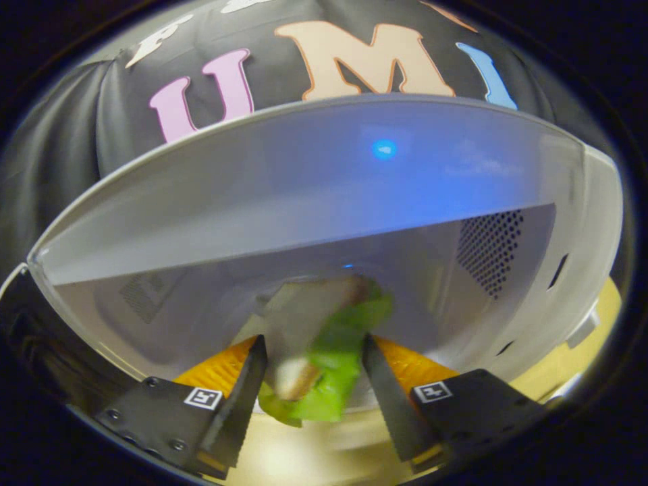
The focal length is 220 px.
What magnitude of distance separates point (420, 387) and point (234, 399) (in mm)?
80

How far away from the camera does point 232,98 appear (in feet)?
1.080

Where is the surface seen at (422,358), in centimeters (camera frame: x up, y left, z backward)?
(-7.4, -5.8, -9.7)

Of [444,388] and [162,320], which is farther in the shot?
[162,320]

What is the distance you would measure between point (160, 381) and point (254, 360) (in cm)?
6.3

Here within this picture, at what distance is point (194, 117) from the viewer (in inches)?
13.52

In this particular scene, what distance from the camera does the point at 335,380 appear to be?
0.115 meters

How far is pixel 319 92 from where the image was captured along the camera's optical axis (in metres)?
0.329

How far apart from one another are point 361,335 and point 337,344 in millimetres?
21

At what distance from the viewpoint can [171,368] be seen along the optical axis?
145 mm

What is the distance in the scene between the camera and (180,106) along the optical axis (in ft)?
1.051

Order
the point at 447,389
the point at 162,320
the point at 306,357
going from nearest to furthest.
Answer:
the point at 447,389
the point at 306,357
the point at 162,320

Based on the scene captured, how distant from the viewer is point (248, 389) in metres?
0.082

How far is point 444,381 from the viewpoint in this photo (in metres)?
0.065

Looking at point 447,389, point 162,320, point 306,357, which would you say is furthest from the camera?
point 162,320

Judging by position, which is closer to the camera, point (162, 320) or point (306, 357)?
point (306, 357)

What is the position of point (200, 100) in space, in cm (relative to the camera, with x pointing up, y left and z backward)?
(37.3, 26.9, -32.2)

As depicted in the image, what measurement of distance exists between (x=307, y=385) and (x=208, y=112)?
55.2 centimetres

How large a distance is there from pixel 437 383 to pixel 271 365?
4.57 inches

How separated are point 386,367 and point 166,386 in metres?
0.111

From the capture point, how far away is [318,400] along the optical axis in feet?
0.346

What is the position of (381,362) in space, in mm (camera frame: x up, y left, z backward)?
(-79, -35, -105)
